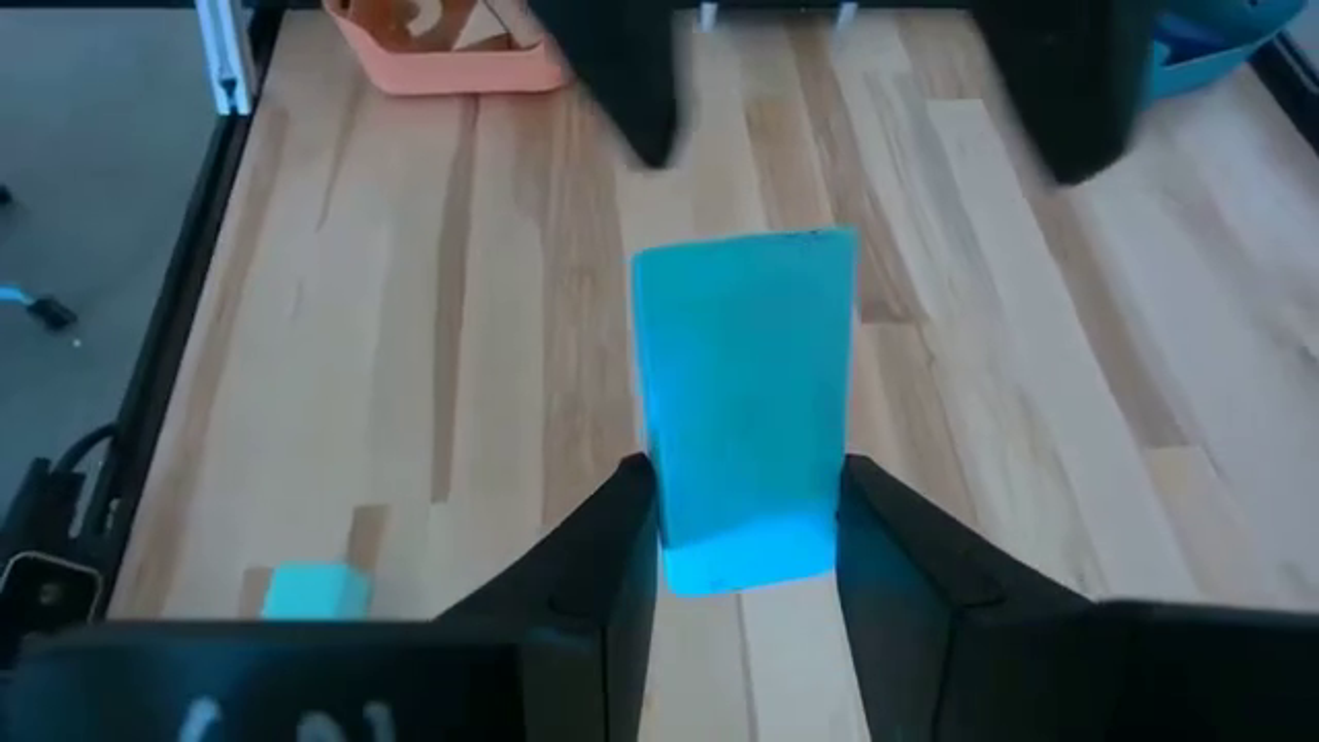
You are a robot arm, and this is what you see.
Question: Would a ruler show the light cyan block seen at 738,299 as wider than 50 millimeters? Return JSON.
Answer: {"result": false}

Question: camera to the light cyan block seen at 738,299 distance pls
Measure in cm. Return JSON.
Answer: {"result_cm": 8.8}

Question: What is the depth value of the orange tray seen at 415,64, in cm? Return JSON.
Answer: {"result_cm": 42.3}

